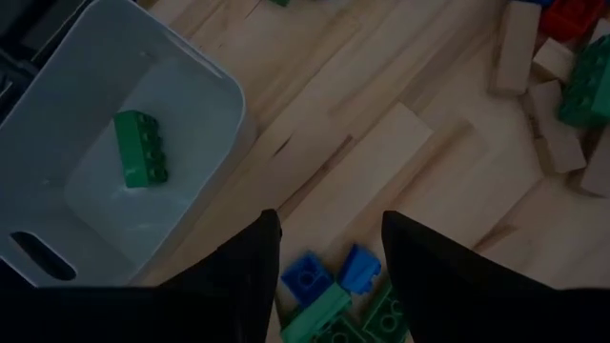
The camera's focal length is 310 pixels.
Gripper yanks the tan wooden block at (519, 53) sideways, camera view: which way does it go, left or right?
Left

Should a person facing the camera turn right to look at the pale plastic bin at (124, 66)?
Yes

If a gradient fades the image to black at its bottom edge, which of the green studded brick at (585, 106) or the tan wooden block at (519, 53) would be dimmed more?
The green studded brick

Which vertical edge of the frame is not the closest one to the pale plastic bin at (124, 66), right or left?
Right

